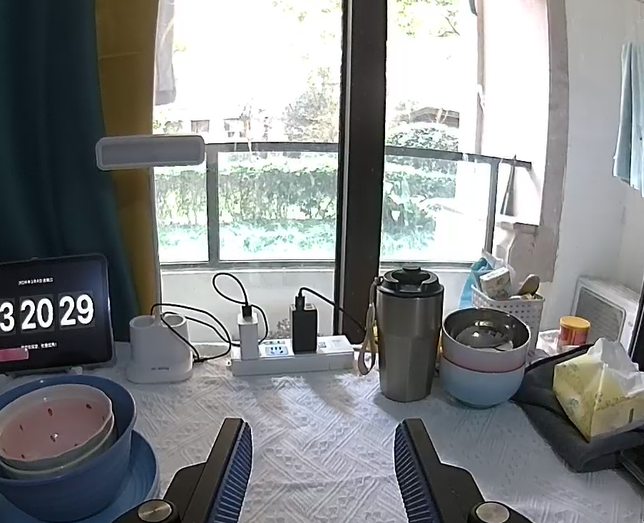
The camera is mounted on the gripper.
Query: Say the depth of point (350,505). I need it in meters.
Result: 0.36
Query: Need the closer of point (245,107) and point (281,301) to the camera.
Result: point (245,107)
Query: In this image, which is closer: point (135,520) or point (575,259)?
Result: point (135,520)
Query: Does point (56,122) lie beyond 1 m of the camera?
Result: nope
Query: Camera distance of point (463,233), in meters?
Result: 2.29
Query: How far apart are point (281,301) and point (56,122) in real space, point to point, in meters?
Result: 1.67
